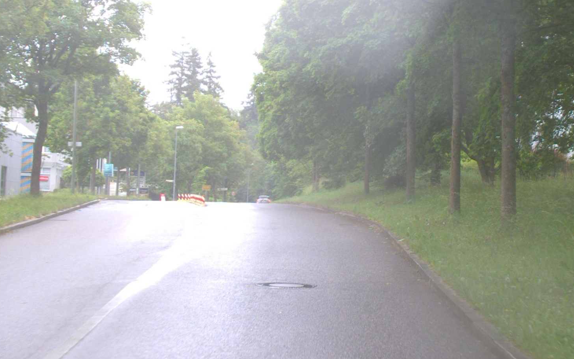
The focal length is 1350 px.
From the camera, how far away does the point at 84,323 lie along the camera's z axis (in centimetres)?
1227

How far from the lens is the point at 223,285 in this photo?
15899 millimetres

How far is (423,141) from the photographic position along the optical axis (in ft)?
147

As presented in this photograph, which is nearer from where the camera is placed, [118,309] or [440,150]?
[118,309]

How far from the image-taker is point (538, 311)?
12.5 m

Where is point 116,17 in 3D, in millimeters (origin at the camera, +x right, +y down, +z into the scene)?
(-6317, -5985, 49970)

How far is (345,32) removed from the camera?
43683 mm

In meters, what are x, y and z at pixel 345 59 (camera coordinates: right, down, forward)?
(2.03, -4.16, 47.09)

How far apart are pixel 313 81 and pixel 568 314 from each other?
141ft

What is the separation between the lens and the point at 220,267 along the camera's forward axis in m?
18.8

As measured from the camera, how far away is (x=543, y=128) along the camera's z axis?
2765 cm

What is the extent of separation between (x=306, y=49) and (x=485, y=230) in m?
30.0

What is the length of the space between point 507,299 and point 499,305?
0.74ft

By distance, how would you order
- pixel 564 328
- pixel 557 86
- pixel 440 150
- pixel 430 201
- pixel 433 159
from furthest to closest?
pixel 433 159 → pixel 440 150 → pixel 430 201 → pixel 557 86 → pixel 564 328

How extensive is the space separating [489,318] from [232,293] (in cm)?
361

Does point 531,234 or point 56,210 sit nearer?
point 531,234

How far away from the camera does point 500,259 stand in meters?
19.0

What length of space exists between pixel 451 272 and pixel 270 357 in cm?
737

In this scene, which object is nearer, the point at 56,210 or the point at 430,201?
the point at 56,210

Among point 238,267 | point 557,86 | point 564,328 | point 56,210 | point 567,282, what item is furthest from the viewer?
point 56,210

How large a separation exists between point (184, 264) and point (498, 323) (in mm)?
8063

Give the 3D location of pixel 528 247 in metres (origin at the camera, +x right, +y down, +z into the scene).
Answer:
(3.81, 1.07, 21.26)

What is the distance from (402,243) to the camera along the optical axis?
84.6ft
